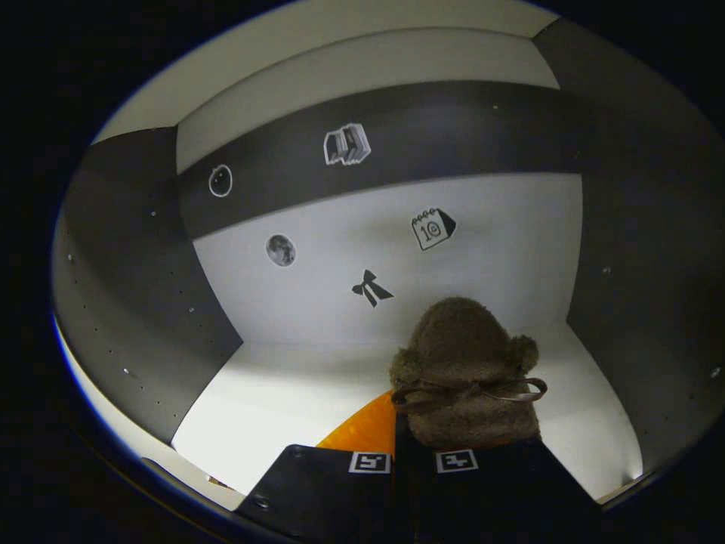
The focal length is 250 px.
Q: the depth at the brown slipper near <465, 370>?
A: Around 9.5 centimetres
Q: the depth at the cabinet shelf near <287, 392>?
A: Around 24.6 centimetres
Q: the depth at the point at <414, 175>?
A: Around 21.0 centimetres
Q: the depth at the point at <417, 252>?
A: Around 24.1 centimetres
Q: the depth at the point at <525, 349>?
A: Around 9.0 centimetres
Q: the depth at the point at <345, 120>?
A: Around 20.1 centimetres
